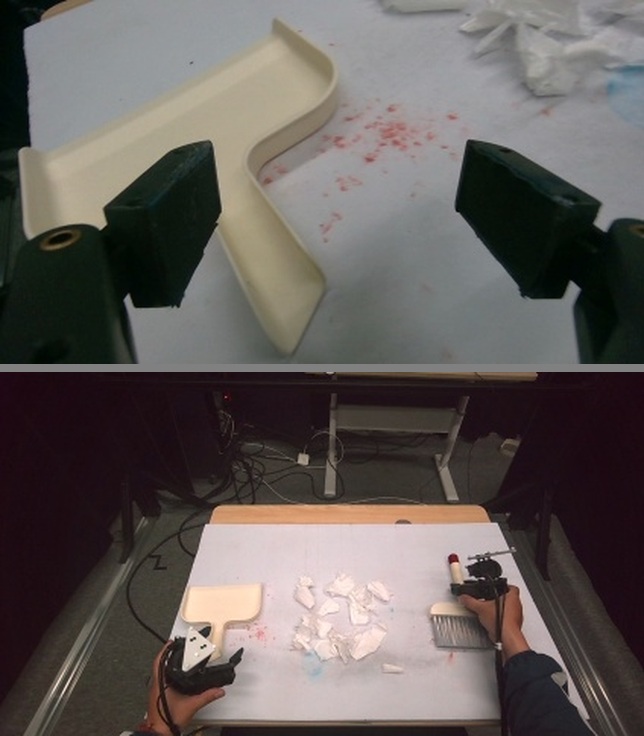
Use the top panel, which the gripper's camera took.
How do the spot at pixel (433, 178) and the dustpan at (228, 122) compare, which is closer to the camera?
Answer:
the spot at pixel (433, 178)
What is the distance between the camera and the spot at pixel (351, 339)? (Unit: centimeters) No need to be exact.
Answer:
12 cm
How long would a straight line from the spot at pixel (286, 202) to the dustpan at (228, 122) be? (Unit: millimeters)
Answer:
71 mm
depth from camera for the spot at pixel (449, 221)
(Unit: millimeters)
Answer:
142 mm
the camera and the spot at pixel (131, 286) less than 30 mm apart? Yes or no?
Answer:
no
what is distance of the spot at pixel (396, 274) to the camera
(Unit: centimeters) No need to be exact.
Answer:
13 cm
